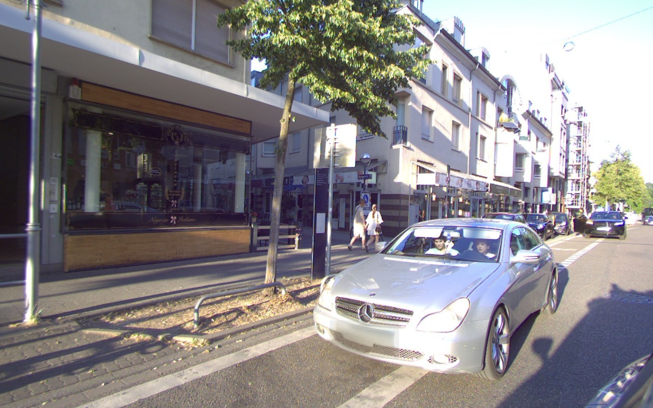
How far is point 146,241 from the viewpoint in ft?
26.9

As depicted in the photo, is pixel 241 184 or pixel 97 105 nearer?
pixel 97 105

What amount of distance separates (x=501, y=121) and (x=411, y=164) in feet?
48.4

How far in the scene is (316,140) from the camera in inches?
285

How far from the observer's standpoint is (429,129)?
20.1 meters

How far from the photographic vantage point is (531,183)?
37995 millimetres

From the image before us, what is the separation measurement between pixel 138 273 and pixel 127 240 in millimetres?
1070

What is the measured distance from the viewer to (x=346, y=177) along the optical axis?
734 inches

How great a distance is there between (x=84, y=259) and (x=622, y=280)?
36.7 ft

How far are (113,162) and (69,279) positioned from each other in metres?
11.9

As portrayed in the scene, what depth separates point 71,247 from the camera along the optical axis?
704 cm

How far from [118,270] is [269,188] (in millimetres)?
22171

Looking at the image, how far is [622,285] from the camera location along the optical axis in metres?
7.52

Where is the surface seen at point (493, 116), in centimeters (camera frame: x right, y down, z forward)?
(1220, -616, 2775)

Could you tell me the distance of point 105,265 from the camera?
7.50 m

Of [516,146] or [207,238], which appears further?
[516,146]

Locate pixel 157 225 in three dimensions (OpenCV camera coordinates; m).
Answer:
(-3.89, 0.48, 8.39)

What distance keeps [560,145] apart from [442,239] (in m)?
48.8

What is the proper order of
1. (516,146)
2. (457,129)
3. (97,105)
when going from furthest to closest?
1. (516,146)
2. (457,129)
3. (97,105)

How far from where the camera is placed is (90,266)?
7.27 m

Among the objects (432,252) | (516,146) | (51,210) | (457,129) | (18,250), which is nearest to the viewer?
(432,252)

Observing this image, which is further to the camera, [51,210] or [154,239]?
[154,239]

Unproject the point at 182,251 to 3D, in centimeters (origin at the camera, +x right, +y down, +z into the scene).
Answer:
(-349, 111, 883)
